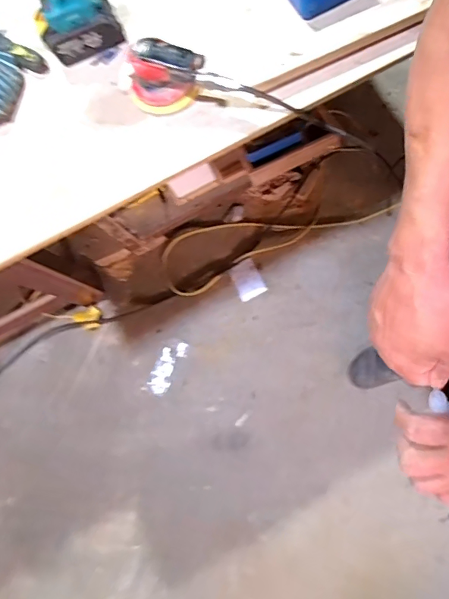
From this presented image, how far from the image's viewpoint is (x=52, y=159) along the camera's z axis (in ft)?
2.43

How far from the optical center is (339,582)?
1232 millimetres

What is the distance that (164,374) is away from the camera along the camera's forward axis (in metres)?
1.43

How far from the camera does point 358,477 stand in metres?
1.25

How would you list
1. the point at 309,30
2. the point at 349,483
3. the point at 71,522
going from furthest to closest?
the point at 71,522, the point at 349,483, the point at 309,30

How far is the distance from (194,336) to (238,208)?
1.381ft

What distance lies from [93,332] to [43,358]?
0.536ft

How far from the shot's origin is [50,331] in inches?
59.34

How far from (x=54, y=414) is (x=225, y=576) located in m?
0.63

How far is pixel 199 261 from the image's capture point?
58.63 inches

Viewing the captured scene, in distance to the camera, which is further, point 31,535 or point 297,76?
point 31,535

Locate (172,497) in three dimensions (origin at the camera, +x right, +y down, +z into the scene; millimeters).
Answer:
(-117, 493, 1361)

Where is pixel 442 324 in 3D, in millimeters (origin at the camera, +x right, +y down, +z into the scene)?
(165, 17, 331)

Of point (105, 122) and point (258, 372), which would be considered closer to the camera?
point (105, 122)

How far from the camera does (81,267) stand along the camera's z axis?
4.584 feet

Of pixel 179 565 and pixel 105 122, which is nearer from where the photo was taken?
pixel 105 122

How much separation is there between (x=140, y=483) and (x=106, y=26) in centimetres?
114.1

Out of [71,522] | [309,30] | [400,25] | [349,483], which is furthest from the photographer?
[71,522]

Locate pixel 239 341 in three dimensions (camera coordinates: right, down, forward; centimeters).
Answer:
(5.8, 10.5, 141.4)

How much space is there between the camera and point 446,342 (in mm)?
336

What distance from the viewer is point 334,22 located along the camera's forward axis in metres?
0.67

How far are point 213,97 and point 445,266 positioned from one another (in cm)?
50.7

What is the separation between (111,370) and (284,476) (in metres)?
0.57
